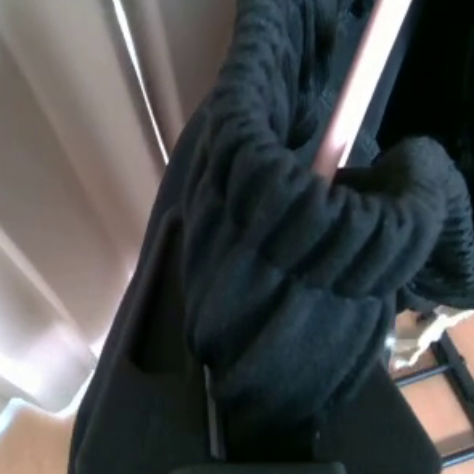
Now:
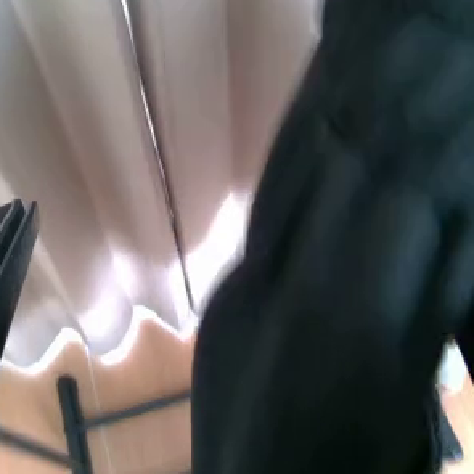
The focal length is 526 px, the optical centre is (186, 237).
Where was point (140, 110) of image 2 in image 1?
[156, 145]
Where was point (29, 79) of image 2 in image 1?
[31, 121]
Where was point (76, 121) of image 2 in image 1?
[86, 162]
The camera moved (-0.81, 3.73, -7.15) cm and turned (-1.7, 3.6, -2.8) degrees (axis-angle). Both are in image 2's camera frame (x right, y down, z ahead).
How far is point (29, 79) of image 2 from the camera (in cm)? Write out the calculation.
In image 1: (31, 121)
Lens distortion: small
Corrected for the turn = (31, 121) rotated by (1.7, -3.6, 2.8) degrees = (0, 93)
Disparity in x = 0 − 29 = -29 px
Pixels from centre = 0 − 186 = -186 px
Depth = (focal length × move right − pixels from centre × move ahead) / disparity = (526 × (-0.81) − (-186) × (-7.15)) / (-29) = (-426.06 − 1329.9) / (-29) = -1755.96 / (-29) = 60.6 cm
